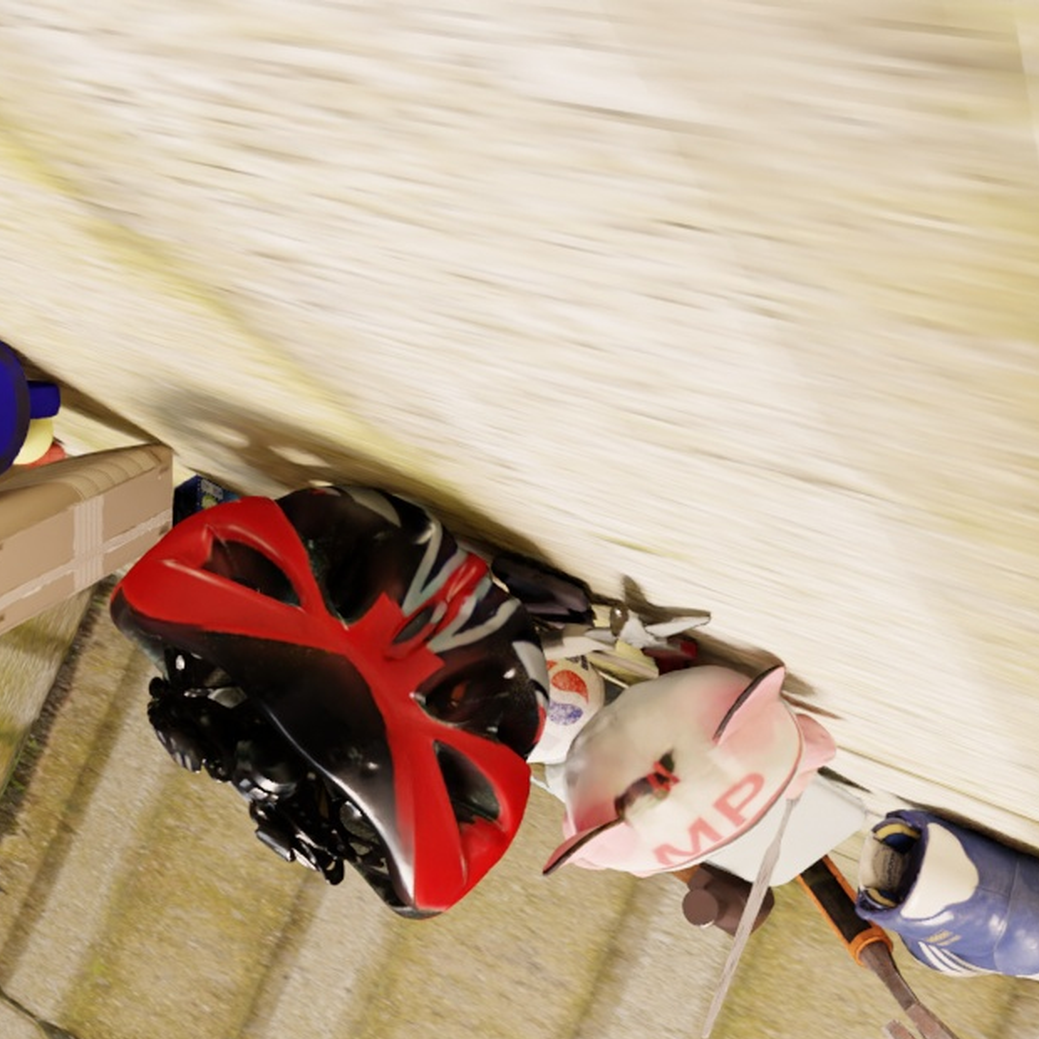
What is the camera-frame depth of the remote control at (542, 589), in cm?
73.6
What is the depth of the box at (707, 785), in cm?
97.4
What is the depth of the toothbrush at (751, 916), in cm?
92.0
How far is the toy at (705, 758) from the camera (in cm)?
74.8
